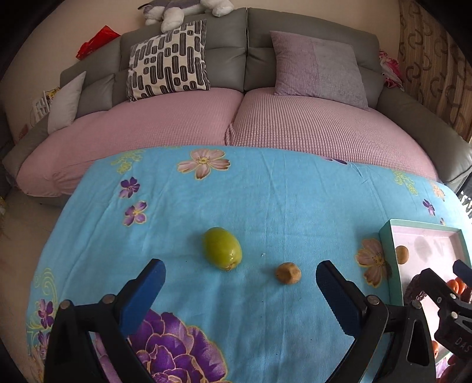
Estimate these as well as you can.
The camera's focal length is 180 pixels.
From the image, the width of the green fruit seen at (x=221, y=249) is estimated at 0.049 metres.
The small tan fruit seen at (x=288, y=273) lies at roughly 0.171 metres from the camera.
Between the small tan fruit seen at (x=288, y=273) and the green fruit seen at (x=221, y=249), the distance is 0.073 metres.
